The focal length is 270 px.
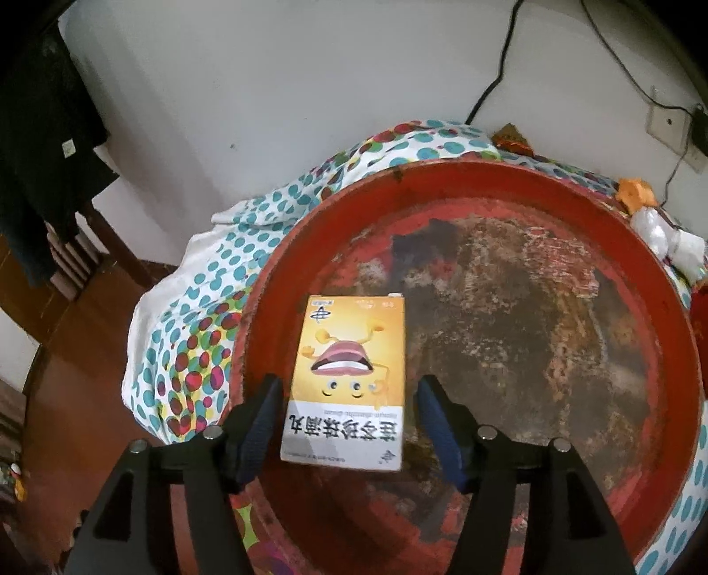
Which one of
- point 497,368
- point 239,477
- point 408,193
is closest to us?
point 239,477

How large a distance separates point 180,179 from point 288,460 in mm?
773

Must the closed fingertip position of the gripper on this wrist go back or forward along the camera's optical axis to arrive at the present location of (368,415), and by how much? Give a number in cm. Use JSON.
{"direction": "back", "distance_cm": 2.5}

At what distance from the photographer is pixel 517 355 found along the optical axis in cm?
13.8

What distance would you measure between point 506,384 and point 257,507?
138 millimetres

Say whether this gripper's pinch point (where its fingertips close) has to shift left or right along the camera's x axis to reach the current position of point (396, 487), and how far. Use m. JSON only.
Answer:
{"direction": "right", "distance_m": 0.023}

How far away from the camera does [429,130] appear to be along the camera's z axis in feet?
0.89

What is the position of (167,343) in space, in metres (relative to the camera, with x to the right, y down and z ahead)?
(-0.253, 0.052, 0.315)

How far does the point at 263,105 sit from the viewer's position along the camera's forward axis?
36.4cm

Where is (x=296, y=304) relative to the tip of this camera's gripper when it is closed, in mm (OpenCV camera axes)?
(-33, -35, 38)

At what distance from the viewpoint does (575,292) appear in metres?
0.15

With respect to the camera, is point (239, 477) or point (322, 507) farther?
point (322, 507)

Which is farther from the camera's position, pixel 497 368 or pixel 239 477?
pixel 497 368

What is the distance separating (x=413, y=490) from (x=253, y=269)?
1.137 ft

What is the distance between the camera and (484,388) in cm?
13.1

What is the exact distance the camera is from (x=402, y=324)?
12.9cm

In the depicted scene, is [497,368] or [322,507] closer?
[322,507]

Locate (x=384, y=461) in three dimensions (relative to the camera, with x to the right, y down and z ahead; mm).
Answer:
(14, 61, 94)

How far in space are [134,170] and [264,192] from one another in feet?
1.80

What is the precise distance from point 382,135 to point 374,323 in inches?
10.69

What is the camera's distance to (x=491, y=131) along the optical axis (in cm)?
28.9

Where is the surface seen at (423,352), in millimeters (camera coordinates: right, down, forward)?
(42, 27, 150)

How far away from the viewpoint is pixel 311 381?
0.384ft

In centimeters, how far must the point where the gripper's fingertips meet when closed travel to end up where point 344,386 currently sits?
1.7

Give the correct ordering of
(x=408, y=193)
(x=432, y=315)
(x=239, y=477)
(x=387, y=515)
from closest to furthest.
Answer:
(x=239, y=477) → (x=387, y=515) → (x=432, y=315) → (x=408, y=193)

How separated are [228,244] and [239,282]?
152mm

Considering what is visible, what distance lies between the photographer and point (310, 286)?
7.25 inches
